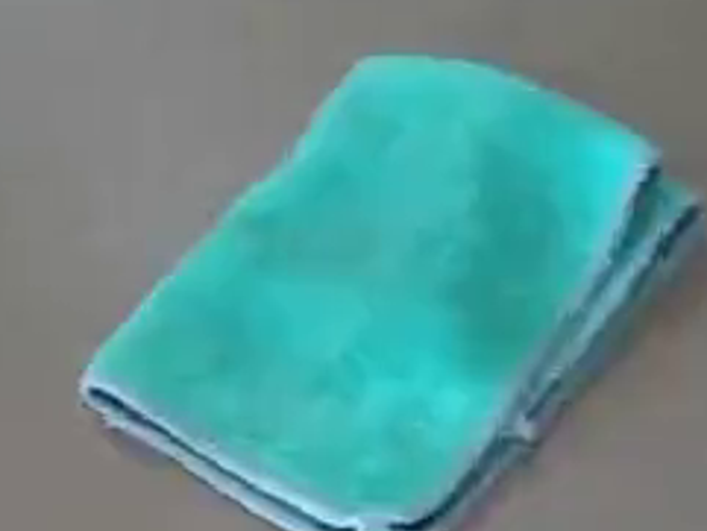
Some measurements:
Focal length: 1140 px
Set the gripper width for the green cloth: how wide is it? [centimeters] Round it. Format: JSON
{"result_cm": 14}
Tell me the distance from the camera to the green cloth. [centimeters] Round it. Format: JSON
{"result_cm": 30}
